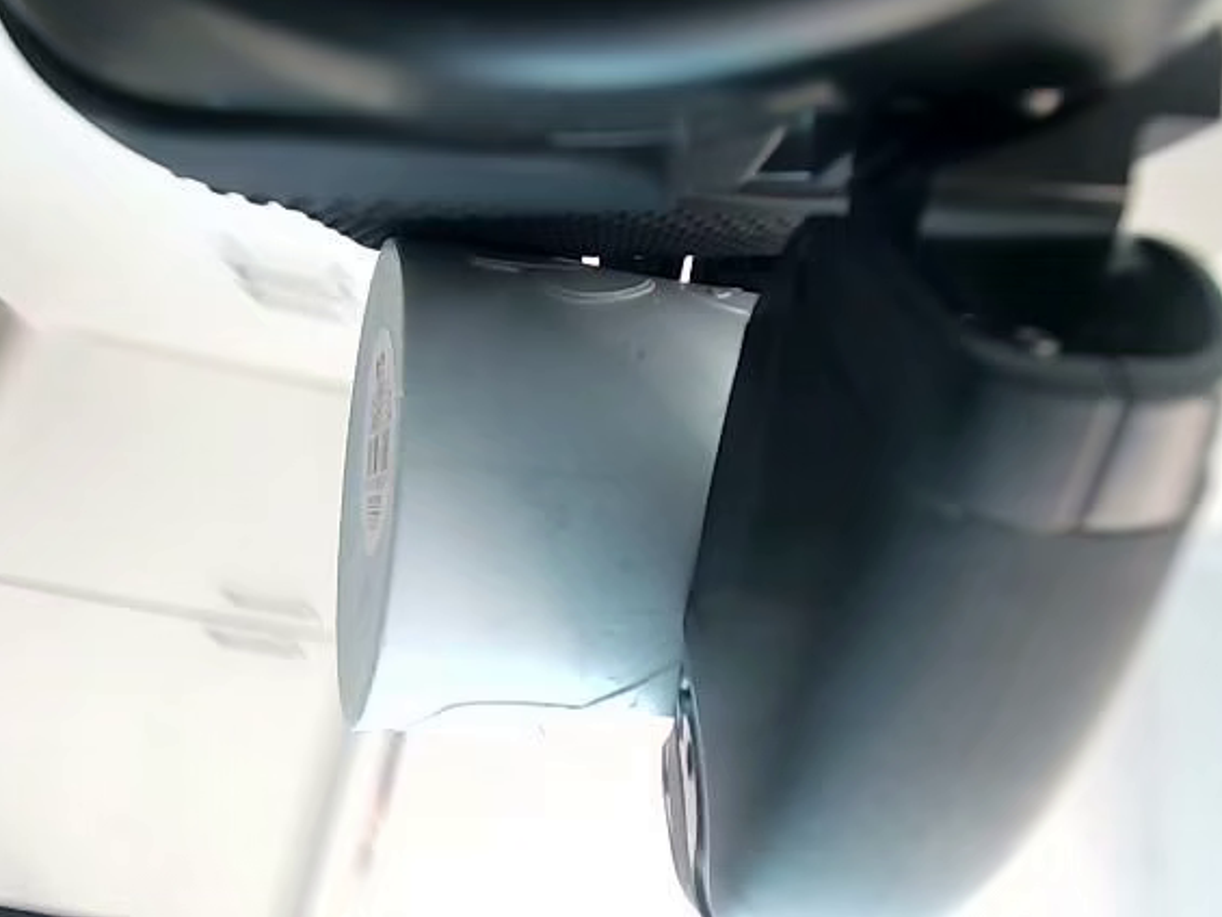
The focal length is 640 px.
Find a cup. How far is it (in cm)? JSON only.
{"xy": [526, 509], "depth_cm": 7.4}
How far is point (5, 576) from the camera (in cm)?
92.6
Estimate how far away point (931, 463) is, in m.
0.043
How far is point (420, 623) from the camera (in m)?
0.072
